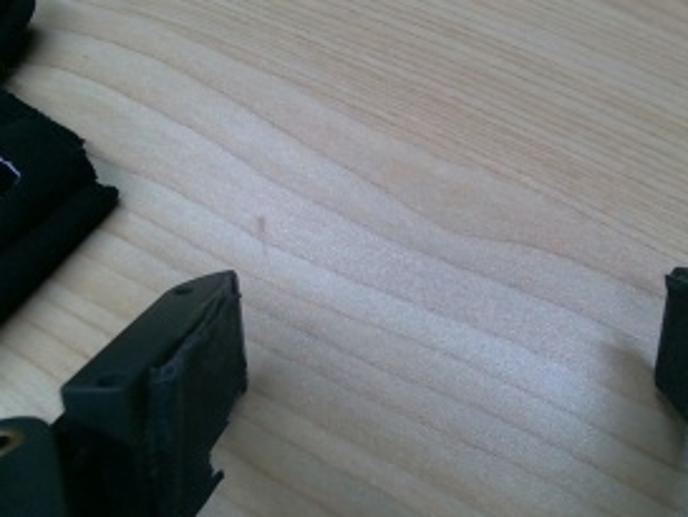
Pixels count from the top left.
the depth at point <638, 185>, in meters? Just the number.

0.120

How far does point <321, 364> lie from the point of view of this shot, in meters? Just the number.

0.106

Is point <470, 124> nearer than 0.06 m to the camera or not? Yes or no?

No.

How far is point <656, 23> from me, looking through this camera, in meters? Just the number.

0.145

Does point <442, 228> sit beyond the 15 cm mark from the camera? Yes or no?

No.

